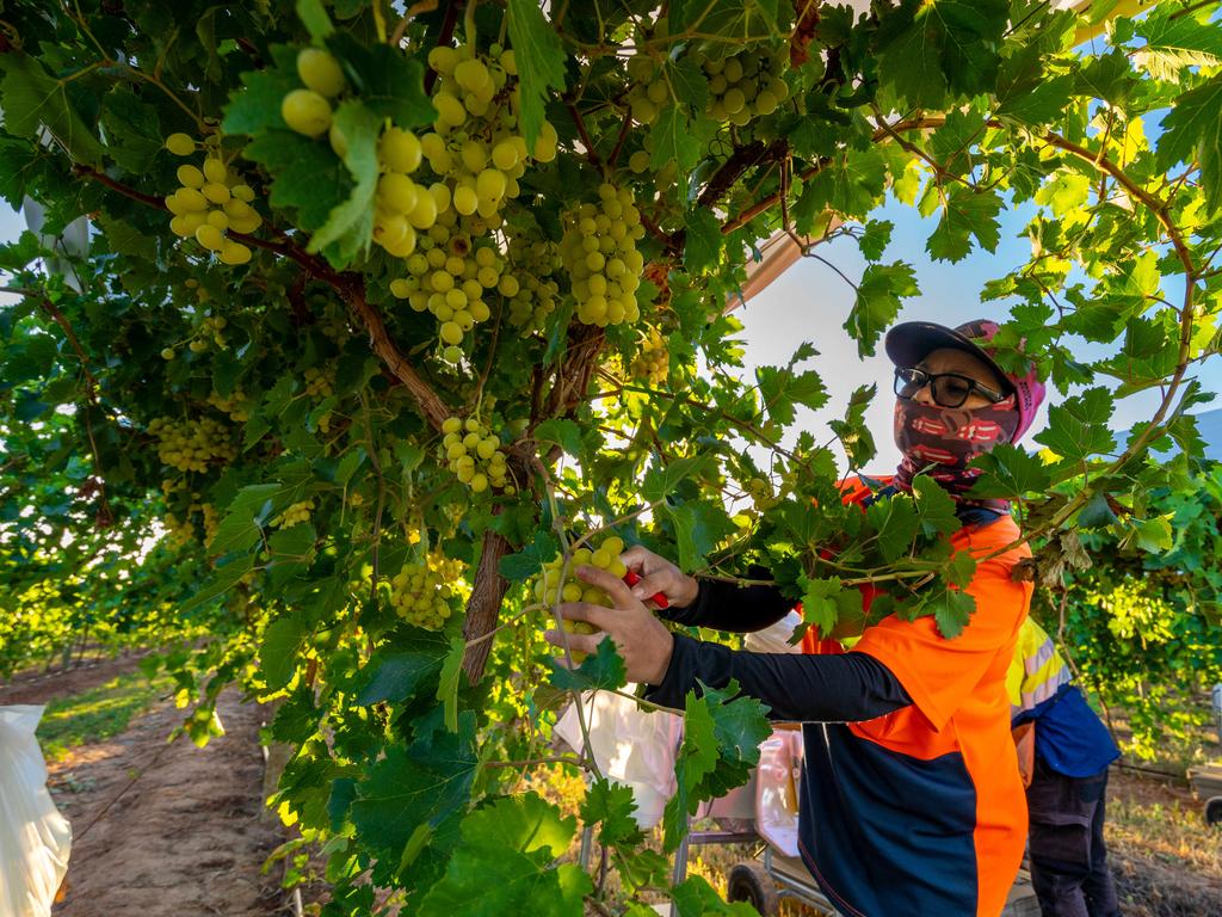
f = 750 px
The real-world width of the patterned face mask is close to 0.19 metres.
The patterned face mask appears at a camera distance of 1.25 metres.
